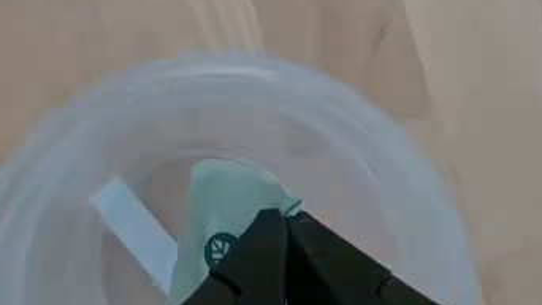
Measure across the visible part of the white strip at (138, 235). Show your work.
Real size ≈ 1.2 cm
Edges: (125, 247), (155, 221)
Size in the image = √((155 − 125)² + (247 − 221)²) = 40 px
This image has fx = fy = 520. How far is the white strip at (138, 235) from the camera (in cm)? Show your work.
Depth = focal length × real size / size in the image = 520 × 1.2 / 40 = 15.6 cm
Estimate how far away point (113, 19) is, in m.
0.154
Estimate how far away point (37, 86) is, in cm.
15.1
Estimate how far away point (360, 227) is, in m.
0.162
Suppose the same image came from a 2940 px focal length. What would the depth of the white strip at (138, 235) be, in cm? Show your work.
Depth = focal length × real size / size in the image = 2940 × 1.2 / 40 = 88.2 cm
